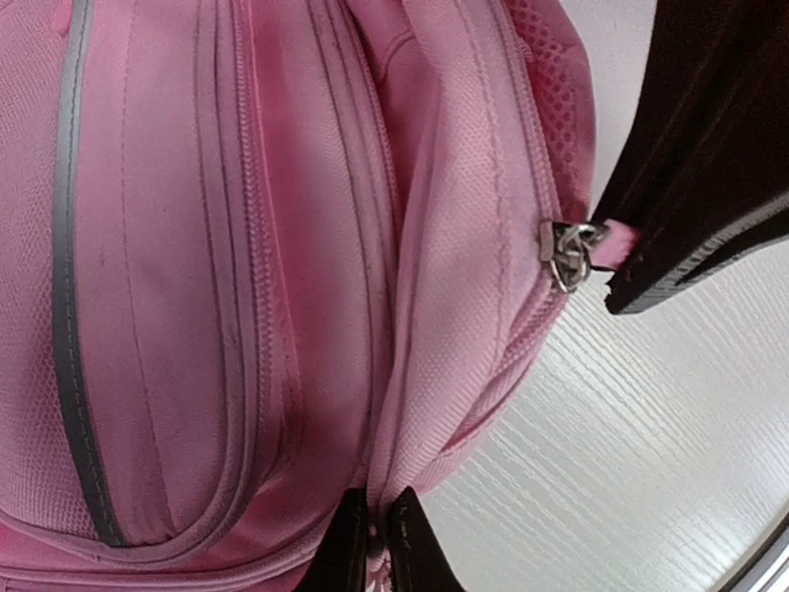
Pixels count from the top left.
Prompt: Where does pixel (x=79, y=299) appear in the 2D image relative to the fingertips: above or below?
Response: Above.

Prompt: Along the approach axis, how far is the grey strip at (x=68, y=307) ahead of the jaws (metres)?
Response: 0.028 metres.

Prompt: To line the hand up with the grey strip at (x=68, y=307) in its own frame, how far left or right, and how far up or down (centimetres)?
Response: Left: 9.6 centimetres, then up: 3.8 centimetres.

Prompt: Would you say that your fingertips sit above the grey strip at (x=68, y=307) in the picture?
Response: No.

